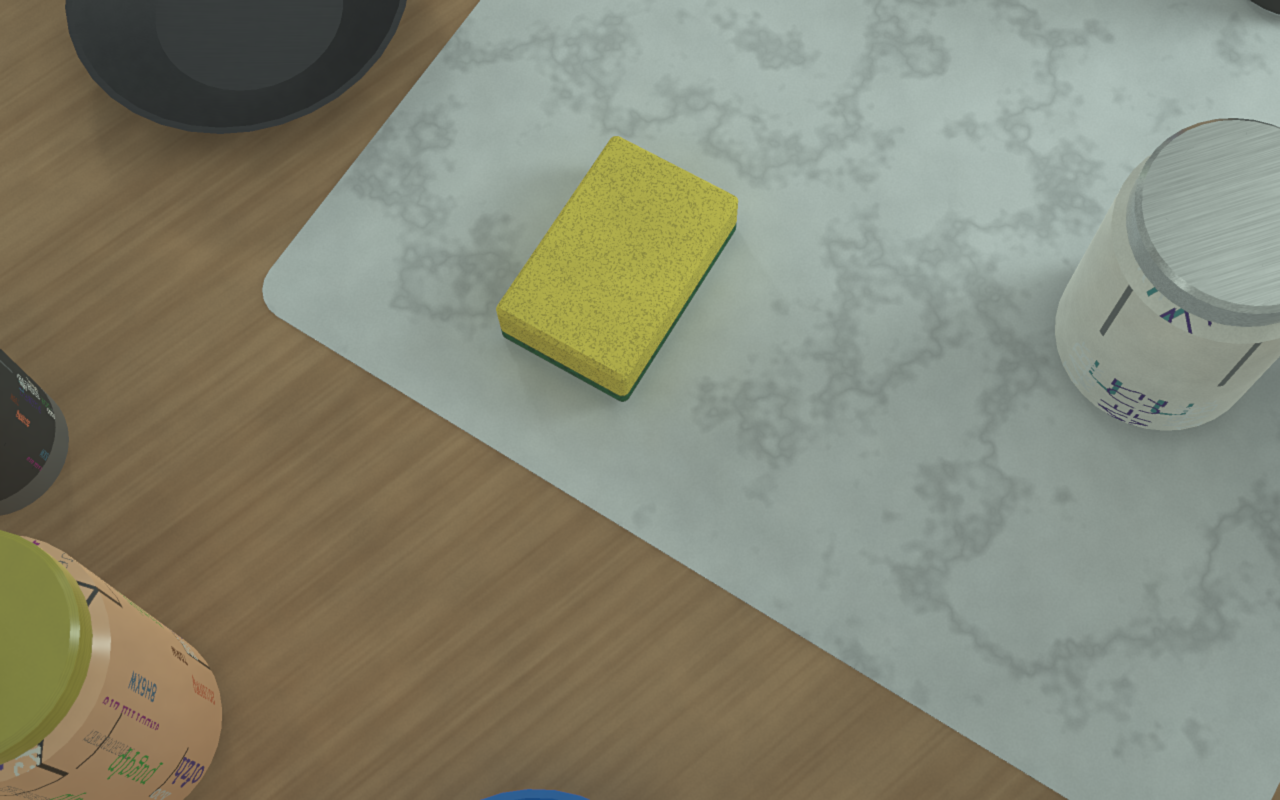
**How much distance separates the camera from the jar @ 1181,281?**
53.2 centimetres.

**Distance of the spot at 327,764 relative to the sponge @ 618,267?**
22.0 centimetres.

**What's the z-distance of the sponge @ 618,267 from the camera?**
63.5 centimetres.

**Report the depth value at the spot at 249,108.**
68.1 centimetres.

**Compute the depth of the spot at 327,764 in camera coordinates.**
59.6 centimetres.

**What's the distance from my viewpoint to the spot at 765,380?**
64.5 centimetres.

